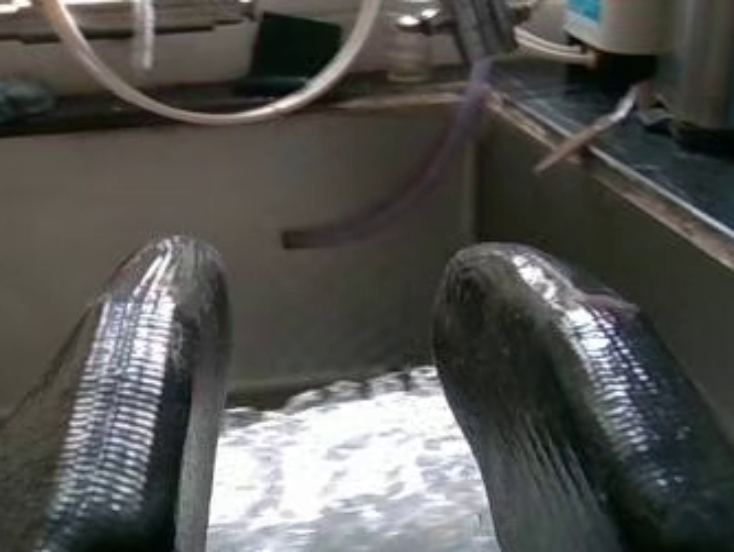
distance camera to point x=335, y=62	62.3 centimetres
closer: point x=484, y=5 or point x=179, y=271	point x=179, y=271
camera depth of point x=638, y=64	60.0 centimetres
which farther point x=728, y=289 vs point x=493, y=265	point x=728, y=289
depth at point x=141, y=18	55.8 centimetres
